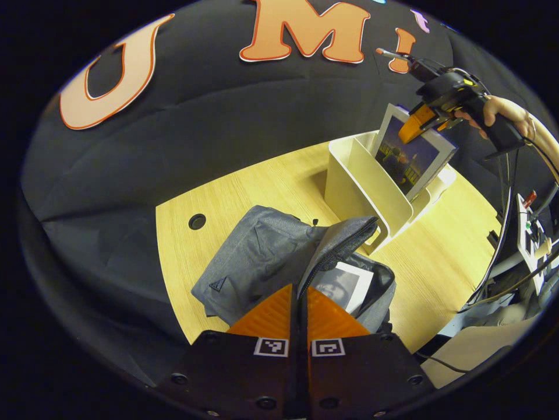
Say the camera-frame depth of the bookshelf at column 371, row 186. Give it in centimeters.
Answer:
41.0 cm.
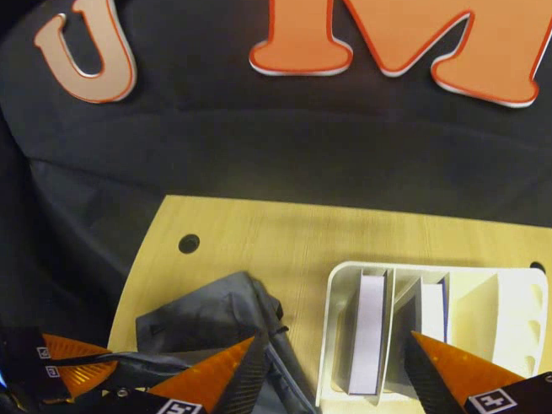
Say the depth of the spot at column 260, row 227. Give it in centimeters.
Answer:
63.1 cm.
